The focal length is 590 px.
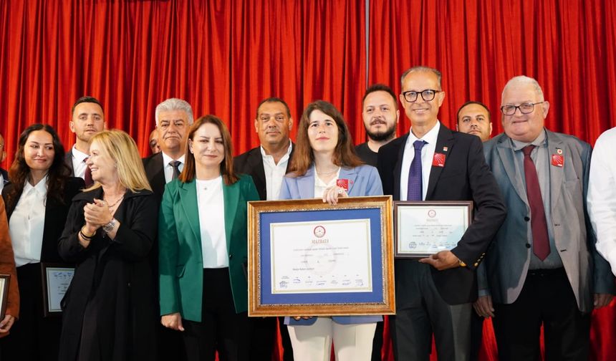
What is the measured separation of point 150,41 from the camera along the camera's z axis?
5.67m

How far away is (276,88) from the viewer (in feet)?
17.9

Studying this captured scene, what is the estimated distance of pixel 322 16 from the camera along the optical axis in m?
5.46

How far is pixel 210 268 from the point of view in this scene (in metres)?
3.05

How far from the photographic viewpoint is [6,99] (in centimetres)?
581

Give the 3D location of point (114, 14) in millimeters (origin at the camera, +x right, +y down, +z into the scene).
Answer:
(-1875, -1605, 5680)

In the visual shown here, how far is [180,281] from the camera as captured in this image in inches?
119

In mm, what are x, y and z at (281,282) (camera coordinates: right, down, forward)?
(-121, 473, 2723)

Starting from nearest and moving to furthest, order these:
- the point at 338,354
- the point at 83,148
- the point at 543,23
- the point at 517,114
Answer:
the point at 338,354 < the point at 517,114 < the point at 83,148 < the point at 543,23

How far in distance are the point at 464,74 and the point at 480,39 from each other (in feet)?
1.16

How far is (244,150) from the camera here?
215 inches

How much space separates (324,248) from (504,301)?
108 centimetres

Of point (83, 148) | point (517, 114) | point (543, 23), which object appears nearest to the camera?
point (517, 114)

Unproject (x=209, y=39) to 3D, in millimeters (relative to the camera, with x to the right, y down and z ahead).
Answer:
(-938, -1347, 5590)

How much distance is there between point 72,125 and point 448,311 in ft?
10.5

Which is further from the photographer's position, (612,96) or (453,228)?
(612,96)

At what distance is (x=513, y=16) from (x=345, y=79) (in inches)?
61.8

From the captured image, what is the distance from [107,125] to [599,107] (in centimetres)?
449

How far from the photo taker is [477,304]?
316cm

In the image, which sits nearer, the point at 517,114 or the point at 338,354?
the point at 338,354

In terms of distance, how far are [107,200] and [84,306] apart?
571 millimetres

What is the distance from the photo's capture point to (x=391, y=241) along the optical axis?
2.65m

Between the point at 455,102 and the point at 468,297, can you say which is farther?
the point at 455,102
